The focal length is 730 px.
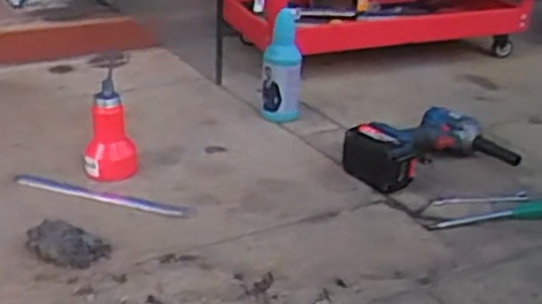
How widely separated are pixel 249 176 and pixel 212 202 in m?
0.117

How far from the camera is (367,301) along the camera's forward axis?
2.769 feet

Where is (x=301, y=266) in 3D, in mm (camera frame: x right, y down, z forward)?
(38, 144, 918)

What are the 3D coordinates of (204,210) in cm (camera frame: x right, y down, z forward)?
(-9.3, 8.2, 103.9)

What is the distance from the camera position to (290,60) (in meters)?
1.267

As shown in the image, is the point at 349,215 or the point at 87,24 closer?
the point at 349,215

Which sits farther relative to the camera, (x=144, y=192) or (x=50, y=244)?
(x=144, y=192)

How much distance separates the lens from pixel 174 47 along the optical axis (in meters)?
1.487

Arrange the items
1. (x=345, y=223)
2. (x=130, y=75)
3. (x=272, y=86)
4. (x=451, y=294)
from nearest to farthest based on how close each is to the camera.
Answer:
1. (x=451, y=294)
2. (x=345, y=223)
3. (x=272, y=86)
4. (x=130, y=75)

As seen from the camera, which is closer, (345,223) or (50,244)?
(50,244)

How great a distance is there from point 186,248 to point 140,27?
2.215 ft

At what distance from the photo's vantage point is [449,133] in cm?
113.0

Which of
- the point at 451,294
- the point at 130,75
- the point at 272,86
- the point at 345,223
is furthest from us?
the point at 130,75

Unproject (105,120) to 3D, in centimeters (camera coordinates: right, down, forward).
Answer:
(-24.4, -4.7, 109.5)

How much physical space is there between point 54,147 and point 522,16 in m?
1.002

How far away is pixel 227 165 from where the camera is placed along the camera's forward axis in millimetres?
1179

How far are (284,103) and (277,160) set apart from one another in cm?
11.8

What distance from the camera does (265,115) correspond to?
137.2cm

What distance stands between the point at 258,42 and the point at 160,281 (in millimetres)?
694

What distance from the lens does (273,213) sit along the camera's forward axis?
1050 millimetres

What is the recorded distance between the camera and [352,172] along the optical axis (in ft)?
3.678

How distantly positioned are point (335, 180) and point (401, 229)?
0.185m

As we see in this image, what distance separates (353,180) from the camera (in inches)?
43.40
